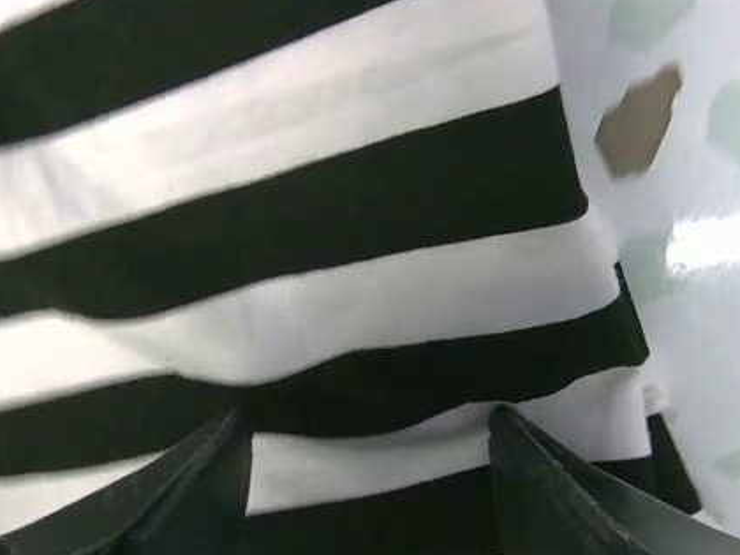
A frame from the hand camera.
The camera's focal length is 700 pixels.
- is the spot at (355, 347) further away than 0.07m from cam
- yes
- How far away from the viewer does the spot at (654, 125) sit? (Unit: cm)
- Somewhere near 12.6cm.
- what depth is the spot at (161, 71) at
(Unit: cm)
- The depth is 13.7cm.
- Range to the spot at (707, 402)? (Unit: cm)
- That's 14.0cm.
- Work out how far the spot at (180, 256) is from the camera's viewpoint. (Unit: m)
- Maybe 0.147m.
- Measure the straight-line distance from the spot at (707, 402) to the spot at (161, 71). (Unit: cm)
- I'd say 12.8cm.
